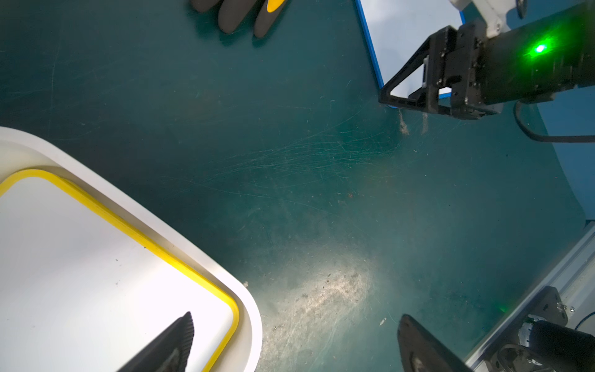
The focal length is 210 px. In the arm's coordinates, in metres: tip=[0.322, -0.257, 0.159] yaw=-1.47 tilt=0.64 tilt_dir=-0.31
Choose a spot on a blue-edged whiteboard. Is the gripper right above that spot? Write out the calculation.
Blue-edged whiteboard: at (399, 24)
Spot straight below the gripper: (257, 257)
Offset right in the image ~ 0.208 m
Offset up in the image ~ 0.319 m
Image right, in the arm's axes = (cos(yaw), sin(yaw)) = (cos(-1.47), sin(-1.47)) = (0.101, -0.995)
Image up, in the arm's axes = (-sin(yaw), cos(yaw)) = (0.995, 0.101)
Move = offset right * image right + offset up * image up = 0.208 * (0.101, -0.995) + 0.319 * (0.995, 0.101) = (0.338, -0.175) m
New position = tip + move = (0.322, -0.257) + (0.338, -0.175) = (0.660, -0.432) m
Length of the move = sqrt(0.338**2 + (-0.175)**2) = 0.381 m
Lined up (within 0.02 m)? 0.381 >= 0.02, so no
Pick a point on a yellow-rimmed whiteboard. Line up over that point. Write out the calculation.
Yellow-rimmed whiteboard: at (94, 288)
Spot straight below the gripper: (257, 257)
Offset right in the image ~ -0.147 m
Offset up in the image ~ -0.017 m
Image right, in the arm's axes = (cos(yaw), sin(yaw)) = (cos(-1.47), sin(-1.47)) = (0.101, -0.995)
Image up, in the arm's axes = (-sin(yaw), cos(yaw)) = (0.995, 0.101)
Move = offset right * image right + offset up * image up = -0.147 * (0.101, -0.995) + (-0.017) * (0.995, 0.101) = (-0.032, 0.145) m
New position = tip + move = (0.322, -0.257) + (-0.032, 0.145) = (0.290, -0.112) m
Length of the move = sqrt((-0.032)**2 + 0.145**2) = 0.148 m
Lined up before the move (within 0.02 m)? 0.148 >= 0.02, so no
